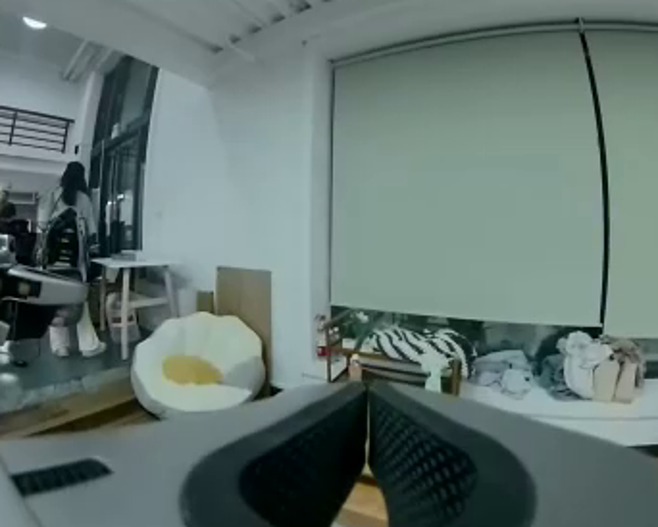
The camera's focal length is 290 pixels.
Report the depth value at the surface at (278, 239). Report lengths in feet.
6.9
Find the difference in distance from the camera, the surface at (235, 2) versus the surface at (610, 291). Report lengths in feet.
1.5
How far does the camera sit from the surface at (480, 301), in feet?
5.2
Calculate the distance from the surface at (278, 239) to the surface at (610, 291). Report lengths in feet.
7.0
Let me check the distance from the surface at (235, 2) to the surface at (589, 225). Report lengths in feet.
9.0
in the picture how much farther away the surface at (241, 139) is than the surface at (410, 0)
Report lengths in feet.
3.0
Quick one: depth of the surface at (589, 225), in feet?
4.0
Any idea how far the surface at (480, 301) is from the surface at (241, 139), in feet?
7.0
